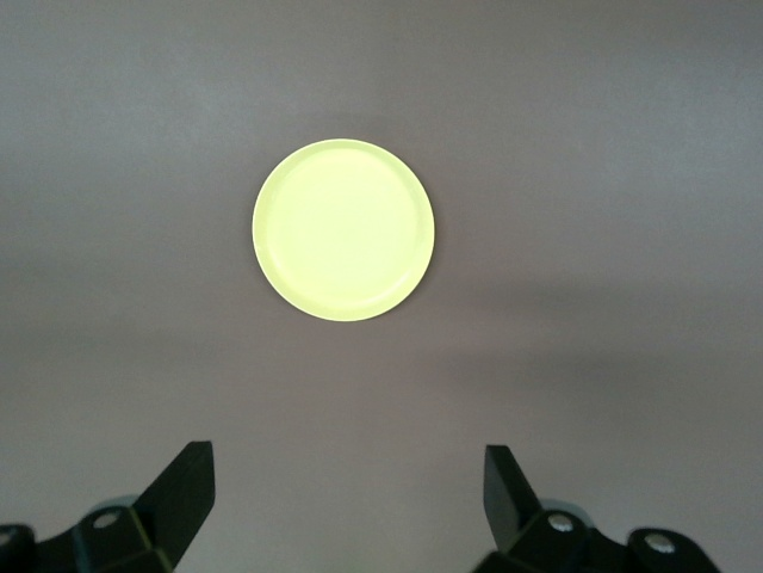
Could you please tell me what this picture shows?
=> It shows a round yellow-green plate on a plain grey surface, with two black gripper fingers at the bottom edge.
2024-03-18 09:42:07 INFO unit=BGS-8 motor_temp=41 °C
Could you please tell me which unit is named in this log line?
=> BGS-8
How far apart are the jaw tips and the yellow plate at x=343, y=230?
=> 34.4 cm
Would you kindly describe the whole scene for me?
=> A single pale yellow-green plate lies on a mostly bare grey surface with soft patches of light and shadow. Two black gripper fingers with metal fasteners reach in from the lower left and lower right. Nothing is being held between them.
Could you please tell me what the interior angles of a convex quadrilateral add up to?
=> They add up to 360 degrees.
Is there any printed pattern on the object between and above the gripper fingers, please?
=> No, it looks plain, with no printed pattern visible.
